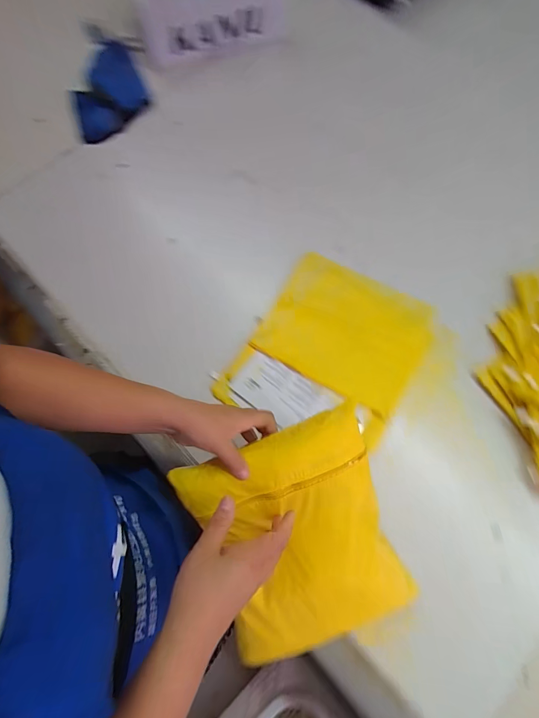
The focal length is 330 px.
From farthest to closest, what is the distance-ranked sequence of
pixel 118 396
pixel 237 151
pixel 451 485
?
pixel 237 151 → pixel 451 485 → pixel 118 396

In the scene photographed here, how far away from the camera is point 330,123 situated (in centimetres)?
103.5

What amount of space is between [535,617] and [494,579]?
0.053m

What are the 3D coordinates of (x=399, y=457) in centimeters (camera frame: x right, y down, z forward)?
(21.4, 16.2, 54.2)

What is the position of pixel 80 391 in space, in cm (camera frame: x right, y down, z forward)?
(-20.5, 3.6, 35.8)

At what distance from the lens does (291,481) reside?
375 mm

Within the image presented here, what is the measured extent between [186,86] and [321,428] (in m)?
0.980

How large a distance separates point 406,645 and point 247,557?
0.996 ft

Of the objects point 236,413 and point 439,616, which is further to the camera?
point 439,616

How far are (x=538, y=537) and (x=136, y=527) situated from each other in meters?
0.546

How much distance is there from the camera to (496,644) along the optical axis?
0.419 meters

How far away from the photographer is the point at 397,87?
1.111 meters

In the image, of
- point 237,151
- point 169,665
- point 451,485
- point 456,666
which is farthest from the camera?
point 237,151

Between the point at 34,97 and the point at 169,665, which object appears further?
the point at 34,97

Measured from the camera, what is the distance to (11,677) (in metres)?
0.158

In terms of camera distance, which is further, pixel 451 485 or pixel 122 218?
pixel 122 218

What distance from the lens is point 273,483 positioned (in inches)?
14.84

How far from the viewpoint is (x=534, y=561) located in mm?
456

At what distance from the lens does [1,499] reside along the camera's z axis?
0.655 feet

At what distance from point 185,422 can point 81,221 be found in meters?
0.736

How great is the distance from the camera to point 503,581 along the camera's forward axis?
17.90 inches

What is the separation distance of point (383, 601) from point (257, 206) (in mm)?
801

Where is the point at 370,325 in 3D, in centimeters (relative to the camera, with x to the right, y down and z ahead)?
(18.1, -6.1, 58.8)
